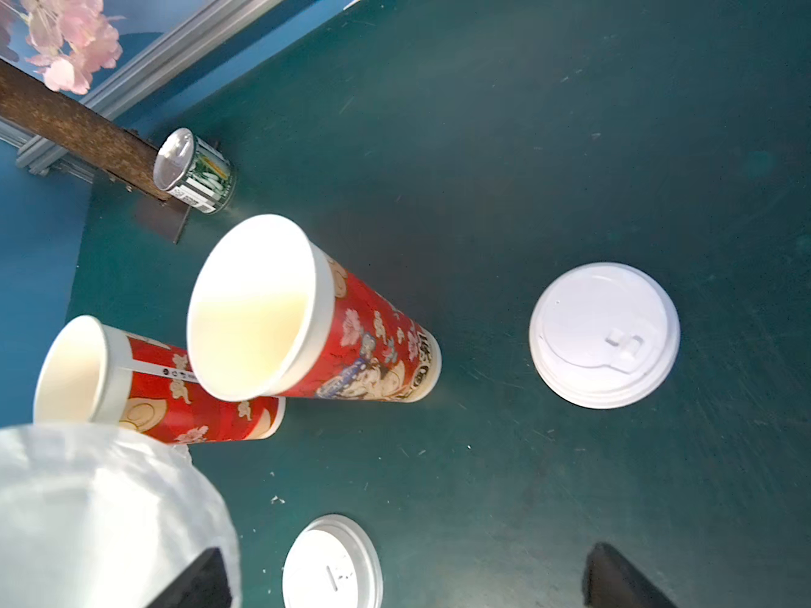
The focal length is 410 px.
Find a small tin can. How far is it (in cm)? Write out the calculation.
Location: (191, 169)
Opposite edges: (176, 197), (213, 149)
Span in pixels = √((213 - 176)² + (197 - 149)²) = 61 px
True span ≈ 7.2 cm
Distance = focal length · true span / span in pixels = 410 · 7.2 / 61 = 48.4 cm
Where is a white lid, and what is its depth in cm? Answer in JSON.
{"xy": [605, 331], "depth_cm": 26.2}
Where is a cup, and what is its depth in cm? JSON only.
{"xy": [114, 376], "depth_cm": 26.4}
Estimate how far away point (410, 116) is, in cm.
40.2
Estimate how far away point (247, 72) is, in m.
0.570
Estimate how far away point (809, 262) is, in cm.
23.3
